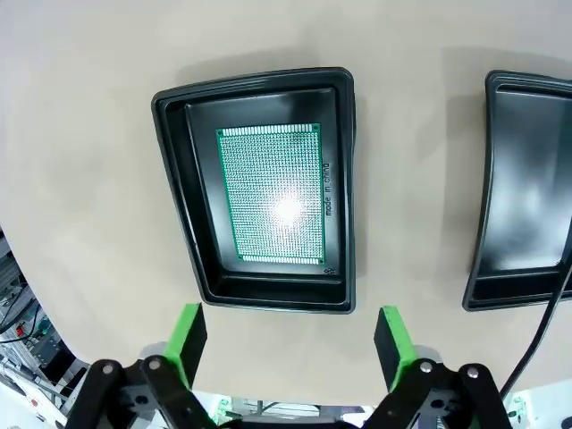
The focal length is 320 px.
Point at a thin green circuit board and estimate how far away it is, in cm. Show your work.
Position in the image: (271, 163)
Endpoints: (227, 197), (321, 193)
Size in the image = √((321 − 227)² + (197 − 193)²) = 94 px
True size ≈ 7.7 cm
Distance = focal length × true size / size in the image = 320 × 7.7 / 94 = 26.2 cm
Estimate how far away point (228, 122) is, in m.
0.231
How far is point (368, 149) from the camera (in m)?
0.224
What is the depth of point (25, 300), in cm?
108.3
